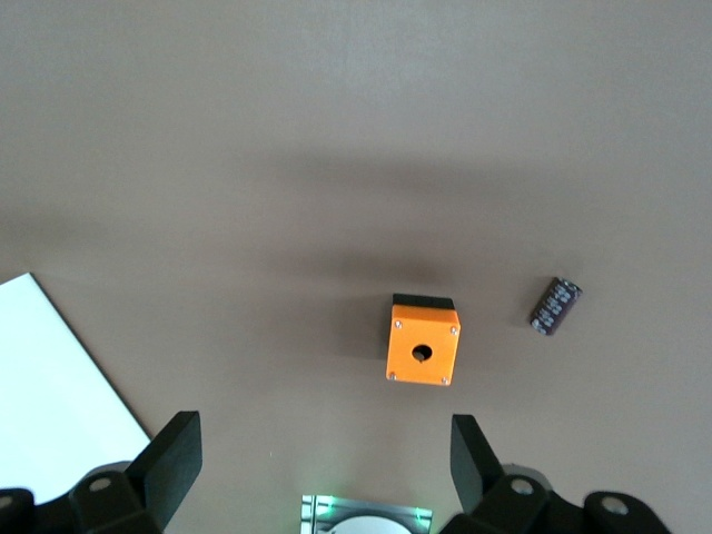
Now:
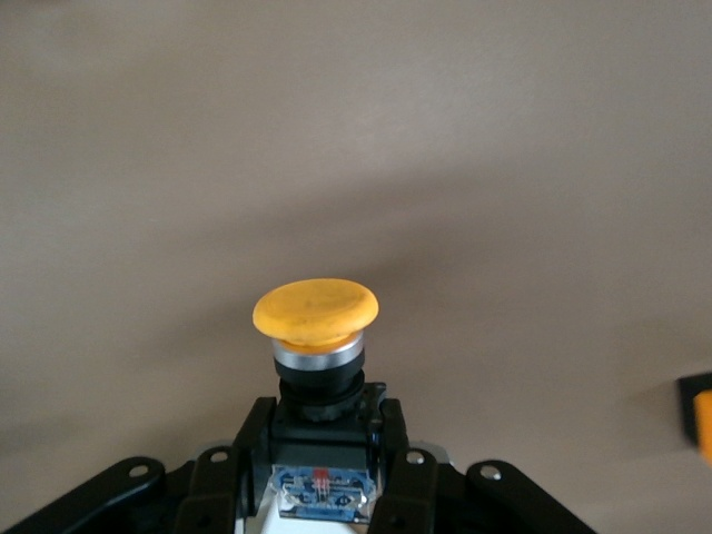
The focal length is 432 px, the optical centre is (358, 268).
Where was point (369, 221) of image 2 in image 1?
[138, 41]
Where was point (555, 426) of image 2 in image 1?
[280, 305]
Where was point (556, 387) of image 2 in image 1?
[287, 268]
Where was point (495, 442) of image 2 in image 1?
[225, 303]
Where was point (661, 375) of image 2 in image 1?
[380, 285]
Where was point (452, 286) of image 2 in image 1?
[208, 137]
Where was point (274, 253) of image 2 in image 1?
[37, 41]
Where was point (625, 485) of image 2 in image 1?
[331, 376]
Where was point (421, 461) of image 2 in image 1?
on the gripper
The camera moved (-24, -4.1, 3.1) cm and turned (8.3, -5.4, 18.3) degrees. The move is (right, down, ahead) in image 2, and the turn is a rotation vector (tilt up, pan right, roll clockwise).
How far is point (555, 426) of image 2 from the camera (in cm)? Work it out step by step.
Same point in image 1: (280, 305)
Lens distortion: small
Without the rotation = (280, 305) rotated by (-8.3, 5.4, -18.3) degrees = (345, 384)
Parallax in x = 345 - 555 = -210 px
Pixels from centre = 345 - 358 = -13 px
Depth = (focal length * move right - pixels from centre * move ahead) / parallax = (432 * (-24) - (-13) * 3.1) / (-210) = (-10368 - (-40.3)) / (-210) = -10327.7 / (-210) = 49.2 cm
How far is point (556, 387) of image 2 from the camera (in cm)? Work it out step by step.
Same point in image 1: (287, 268)
Lens distortion: small
Without the rotation = (287, 268) rotated by (-8.3, 5.4, -18.3) degrees = (341, 346)
Parallax in x = 341 - 556 = -215 px
Pixels from centre = 341 - 358 = -17 px
Depth = (focal length * move right - pixels from centre * move ahead) / parallax = (432 * (-24) - (-17) * 3.1) / (-215) = (-10368 - (-52.7)) / (-215) = -10315.3 / (-215) = 48.0 cm
